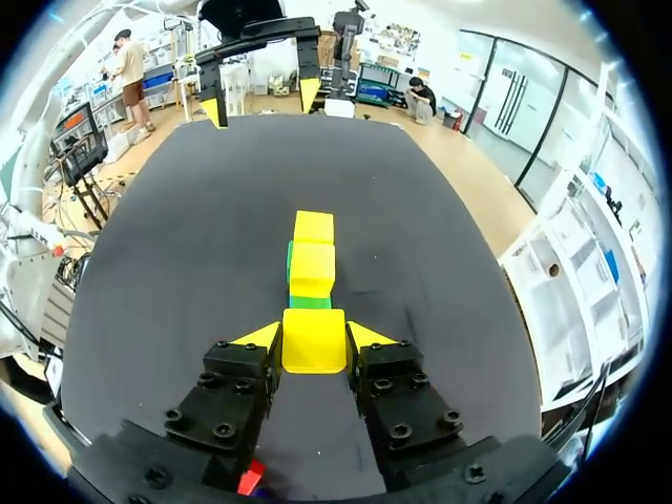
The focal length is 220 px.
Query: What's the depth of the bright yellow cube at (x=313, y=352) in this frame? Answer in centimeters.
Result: 9 centimeters.
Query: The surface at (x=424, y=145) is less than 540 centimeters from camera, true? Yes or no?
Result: Yes.
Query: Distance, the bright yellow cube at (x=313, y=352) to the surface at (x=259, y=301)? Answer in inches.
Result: 6 inches.
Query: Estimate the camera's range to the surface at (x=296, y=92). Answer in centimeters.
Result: 313 centimeters.
